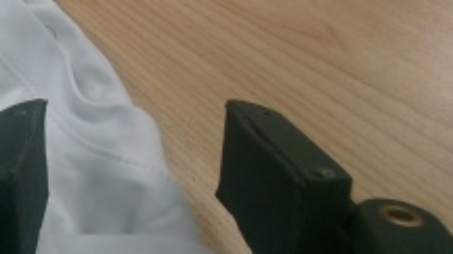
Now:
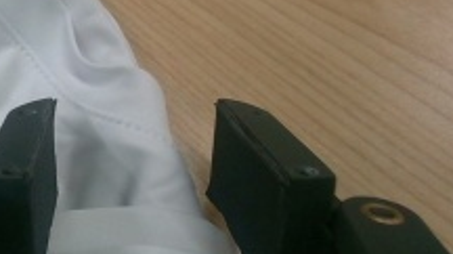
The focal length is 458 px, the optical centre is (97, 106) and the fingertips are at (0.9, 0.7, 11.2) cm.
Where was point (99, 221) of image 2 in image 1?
[104, 246]
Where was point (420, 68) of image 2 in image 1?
[389, 106]
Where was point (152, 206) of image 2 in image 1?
[153, 234]
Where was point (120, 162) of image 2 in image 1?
[121, 196]
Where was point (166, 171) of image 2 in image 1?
[165, 202]
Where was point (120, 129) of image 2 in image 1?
[120, 165]
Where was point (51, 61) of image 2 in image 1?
[54, 101]
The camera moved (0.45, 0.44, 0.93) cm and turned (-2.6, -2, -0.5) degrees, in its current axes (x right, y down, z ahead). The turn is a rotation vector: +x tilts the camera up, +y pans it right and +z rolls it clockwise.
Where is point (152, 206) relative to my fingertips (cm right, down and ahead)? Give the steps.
Match in image 1: (153, 234)
Lens distortion: small
With the camera's turn undone = (153, 234) rotated by (2.6, 2, 0.5) degrees = (168, 213)
Parallax in x = 168 - 152 = 16 px
Pixels from centre = 168 - 97 = 71 px
Depth = (focal length × move right - pixels from centre × move ahead) / parallax = (458 × 0.45 - 71 × 0.93) / 16 = (206.1 - 66.03) / 16 = 140.07 / 16 = 8.8 cm
Right of the camera = (x - centre x) × depth / focal length = (152 - 97) × 8.8 / 458 = 1.1 cm
Down from the camera = (y - centre y) × depth / focal length = (206 - 106) × 8.8 / 458 = 1.9 cm
From the fingertips = (right, down, depth) - fingertips = (1.1, 1.9, 8.8) - (0.9, 0.7, 11.2) = (0.2, 1.2, -2.4) cm
If I closed now, would that point be between the fingertips? maybe
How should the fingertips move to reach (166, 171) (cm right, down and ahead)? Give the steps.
Match in image 1: (165, 202)
Lens distortion: small
With the camera's turn undone = (165, 202) rotated by (2.6, 2, 0.5) degrees = (180, 182)
Parallax in x = 180 - 166 = 14 px
Pixels from centre = 180 - 97 = 83 px
Depth = (focal length × move right - pixels from centre × move ahead) / parallax = (458 × 0.45 - 83 × 0.93) / 14 = (206.1 - 77.19) / 14 = 128.91 / 14 = 9.2 cm
Right of the camera = (x - centre x) × depth / focal length = (166 - 97) × 9.2 / 458 = 1.4 cm
Down from the camera = (y - centre y) × depth / focal length = (171 - 106) × 9.2 / 458 = 1.3 cm
From the fingertips = (right, down, depth) - fingertips = (1.4, 1.3, 9.2) - (0.9, 0.7, 11.2) = (0.5, 0.6, -2.0) cm
If I closed now, would that point be between the fingertips? yes
